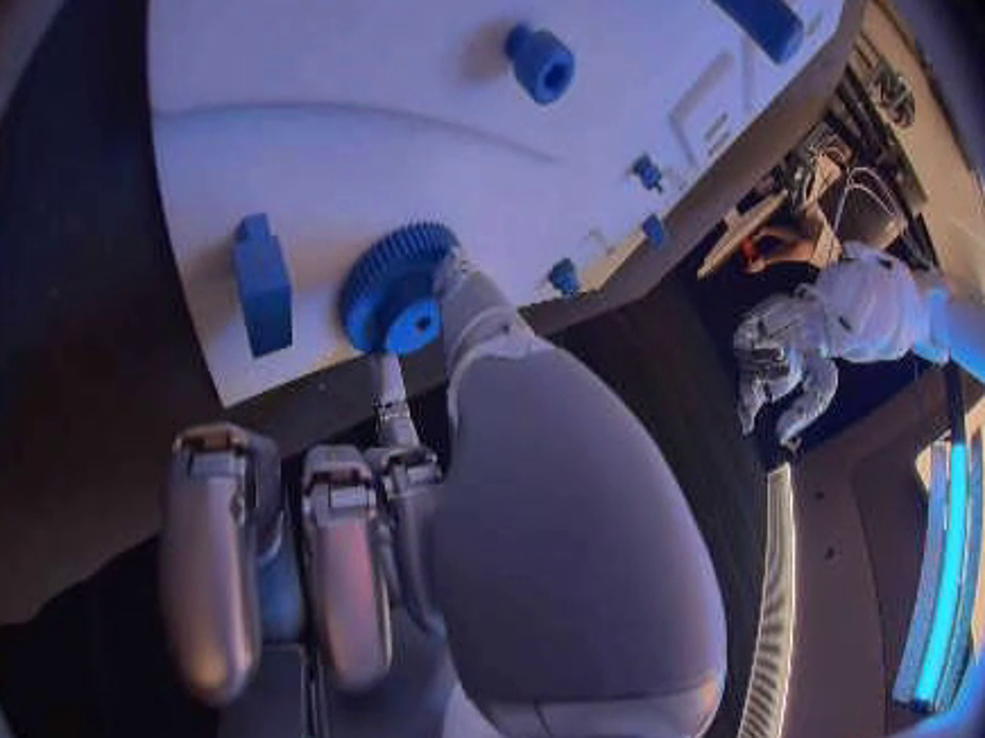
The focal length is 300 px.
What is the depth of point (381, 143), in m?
0.071
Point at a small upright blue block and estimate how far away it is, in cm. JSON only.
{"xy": [266, 284], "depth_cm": 6.3}
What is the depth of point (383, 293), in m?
0.115
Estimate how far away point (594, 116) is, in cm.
10.1
